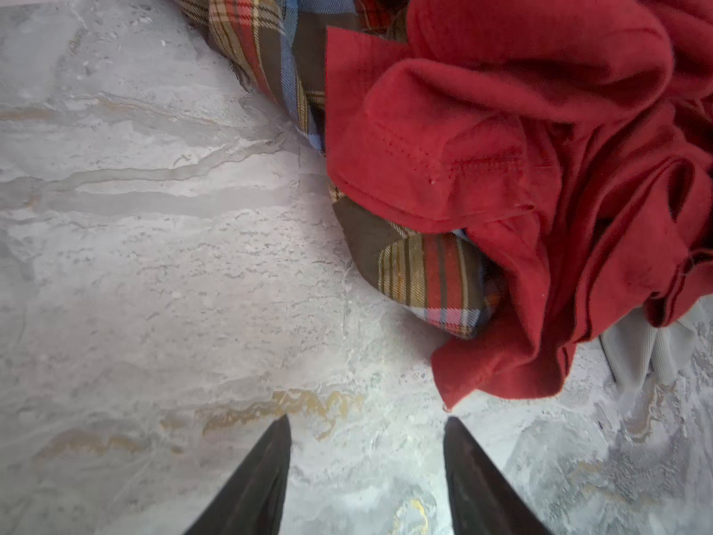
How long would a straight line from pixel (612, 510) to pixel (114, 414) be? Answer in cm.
26.5

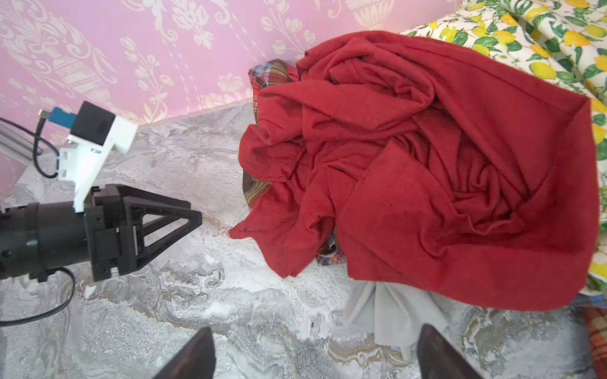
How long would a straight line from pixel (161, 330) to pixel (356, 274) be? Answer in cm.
25.2

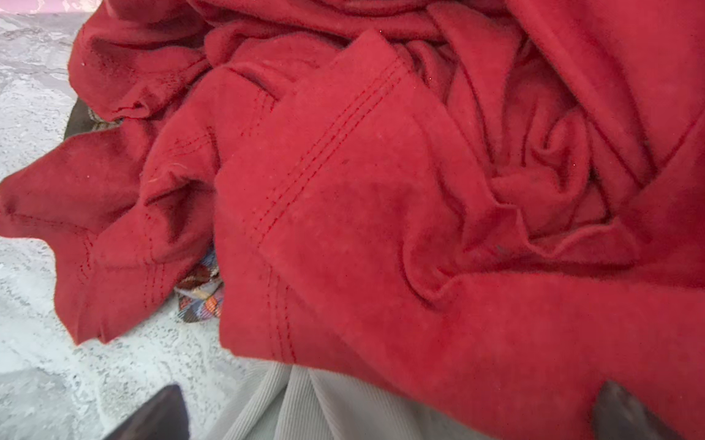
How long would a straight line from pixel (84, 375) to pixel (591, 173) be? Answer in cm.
22.4

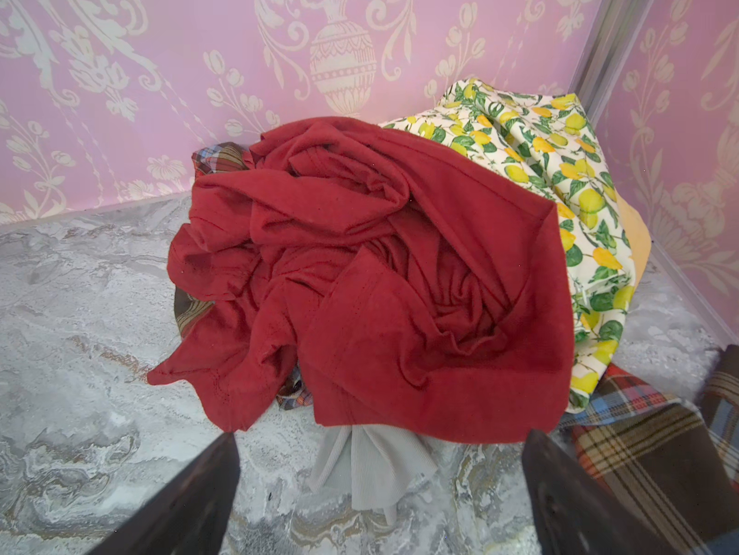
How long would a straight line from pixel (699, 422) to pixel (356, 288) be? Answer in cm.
22.0

